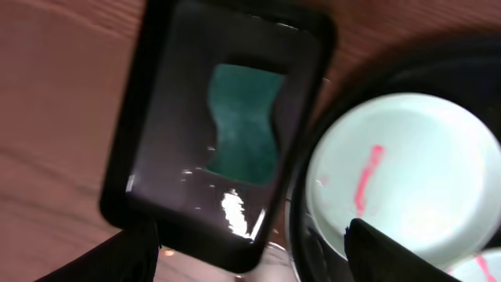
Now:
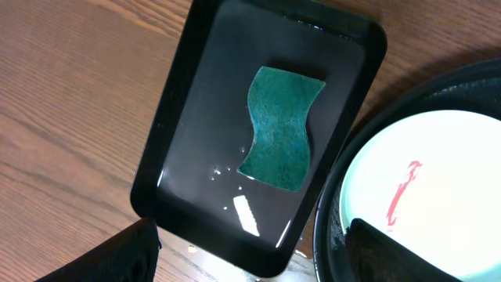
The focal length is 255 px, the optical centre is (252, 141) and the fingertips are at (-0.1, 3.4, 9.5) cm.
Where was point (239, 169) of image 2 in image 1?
[208, 168]
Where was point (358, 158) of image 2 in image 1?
[321, 150]
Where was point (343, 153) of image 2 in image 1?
[307, 146]
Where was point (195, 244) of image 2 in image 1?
[171, 247]
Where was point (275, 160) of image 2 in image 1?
[242, 156]
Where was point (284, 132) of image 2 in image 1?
[248, 128]
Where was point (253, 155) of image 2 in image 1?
[220, 153]
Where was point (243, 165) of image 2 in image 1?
[211, 164]
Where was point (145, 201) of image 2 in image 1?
[117, 208]
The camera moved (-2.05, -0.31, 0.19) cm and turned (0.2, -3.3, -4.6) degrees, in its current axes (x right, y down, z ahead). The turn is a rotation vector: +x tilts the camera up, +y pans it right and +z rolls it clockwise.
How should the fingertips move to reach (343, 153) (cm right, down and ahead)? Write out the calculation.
Same point in image 1: (307, 146)
Lens distortion: small
Without the rotation = (307, 146) rotated by (-0.2, 3.3, 4.6) degrees = (322, 152)
Parallax in x = 322 − 343 = -21 px
Pixels from centre = 322 − 252 = 70 px
Depth = (focal length × move right − pixels from centre × move ahead) ÷ parallax = (255 × (-2.05) − 70 × 0.19) ÷ (-21) = (-522.75 − 13.3) ÷ (-21) = -536.05 ÷ (-21) = 25.5 cm
Right of the camera = (x − centre x) × depth ÷ focal length = (343 − 252) × 25.5 ÷ 255 = 9.1 cm
Down from the camera = (y − centre y) × depth ÷ focal length = (153 − 141) × 25.5 ÷ 255 = 1.2 cm
Offset = (right, down, depth) − fingertips = (9.1, 1.2, 25.5) − (-0.1, 3.4, 9.5) = (9.2, -2.2, 16.0) cm
Between the fingers? no
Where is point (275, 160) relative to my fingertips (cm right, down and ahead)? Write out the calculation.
Same point in image 1: (242, 156)
Lens distortion: small
Without the rotation = (242, 156) rotated by (-0.2, 3.3, 4.6) degrees = (255, 157)
Parallax in x = 255 − 275 = -20 px
Pixels from centre = 255 − 252 = 3 px
Depth = (focal length × move right − pixels from centre × move ahead) ÷ parallax = (255 × (-2.05) − 3 × 0.19) ÷ (-20) = (-522.75 − 0.57) ÷ (-20) = -523.32 ÷ (-20) = 26.2 cm
Right of the camera = (x − centre x) × depth ÷ focal length = (275 − 252) × 26.2 ÷ 255 = 2.4 cm
Down from the camera = (y − centre y) × depth ÷ focal length = (160 − 141) × 26.2 ÷ 255 = 2.0 cm
Offset = (right, down, depth) − fingertips = (2.4, 2.0, 26.2) − (-0.1, 3.4, 9.5) = (2.5, -1.4, 16.7) cm
Between the fingers? no
